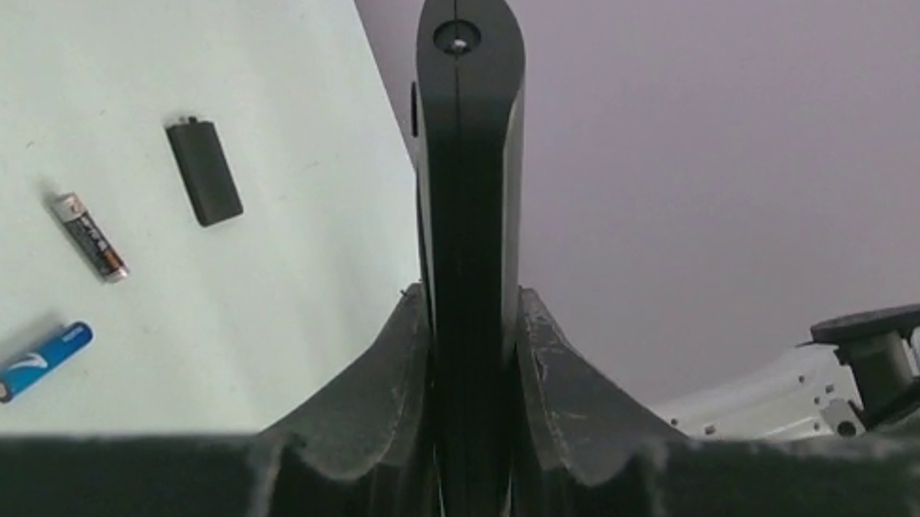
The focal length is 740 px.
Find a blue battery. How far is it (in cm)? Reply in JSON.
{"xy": [36, 363], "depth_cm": 26.4}
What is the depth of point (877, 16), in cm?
68.9
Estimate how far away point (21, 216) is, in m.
0.288
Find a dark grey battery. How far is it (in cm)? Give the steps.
Position in the image: (200, 155)
Endpoints: (187, 119), (221, 219)
Size in the image = √((221 − 187)² + (219 − 119)²) = 106 px
True size ≈ 5.7 cm
Depth = focal length × true size / size in the image = 740 × 5.7 / 106 = 39.8 cm
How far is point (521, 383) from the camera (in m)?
0.101
